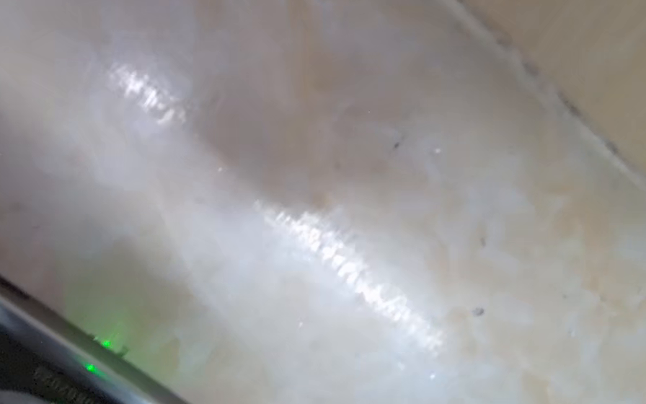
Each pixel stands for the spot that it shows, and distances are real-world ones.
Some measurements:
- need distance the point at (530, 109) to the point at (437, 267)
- 48 mm
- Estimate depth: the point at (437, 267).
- 145 mm
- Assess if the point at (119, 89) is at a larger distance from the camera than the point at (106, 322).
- no
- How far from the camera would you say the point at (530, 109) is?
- 126 mm
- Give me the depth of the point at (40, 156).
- 127 mm
